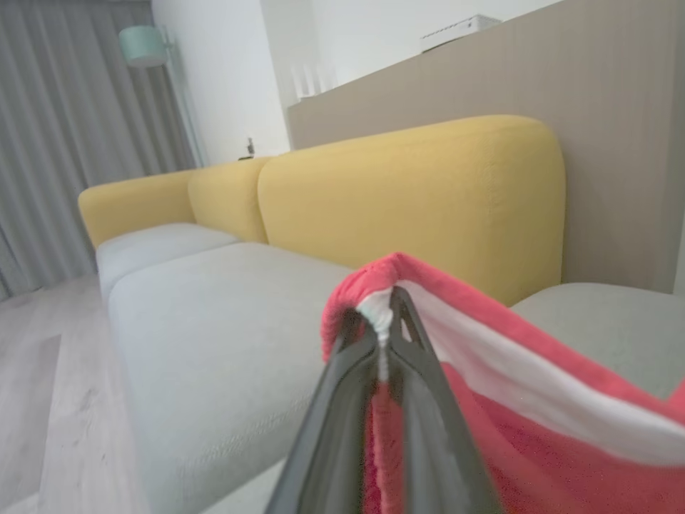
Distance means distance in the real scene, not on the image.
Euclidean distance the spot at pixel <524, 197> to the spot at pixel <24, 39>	367.8 centimeters.
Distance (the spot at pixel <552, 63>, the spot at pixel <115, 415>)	154.6 centimeters.
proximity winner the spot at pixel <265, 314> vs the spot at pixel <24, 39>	The spot at pixel <265, 314>.
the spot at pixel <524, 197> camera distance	64.9 centimeters.
